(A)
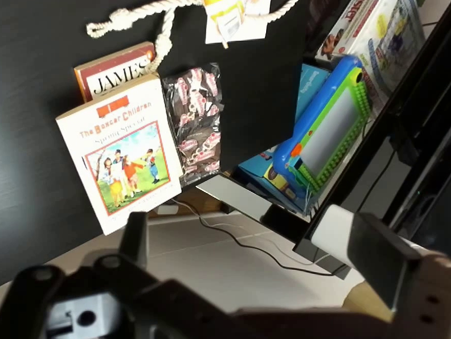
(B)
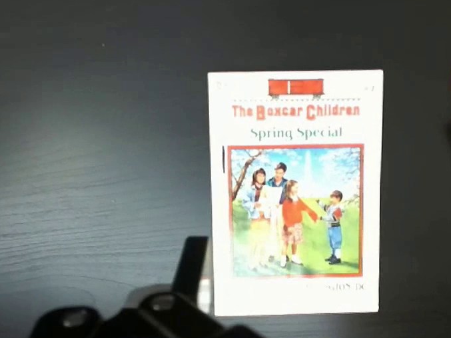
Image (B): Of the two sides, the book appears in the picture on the right.
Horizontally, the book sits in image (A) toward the left.
